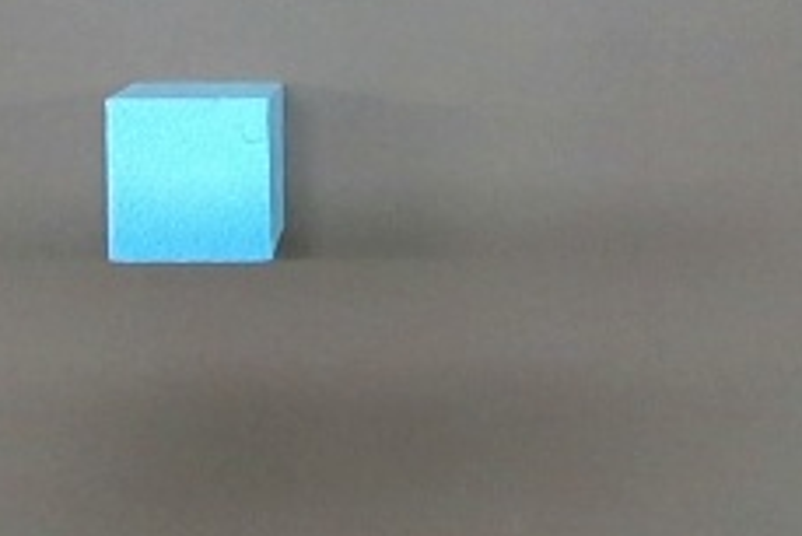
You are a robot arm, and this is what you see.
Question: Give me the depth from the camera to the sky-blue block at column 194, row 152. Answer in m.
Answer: 0.485

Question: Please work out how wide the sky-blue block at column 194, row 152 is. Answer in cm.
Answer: 6.3

